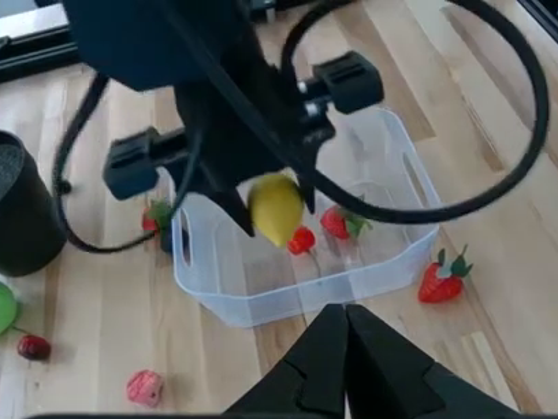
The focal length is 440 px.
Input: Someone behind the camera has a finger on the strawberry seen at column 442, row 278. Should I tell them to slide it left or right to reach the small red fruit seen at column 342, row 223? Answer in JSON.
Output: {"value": "left"}
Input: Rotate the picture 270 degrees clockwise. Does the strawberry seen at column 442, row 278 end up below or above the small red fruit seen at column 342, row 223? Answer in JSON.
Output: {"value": "above"}
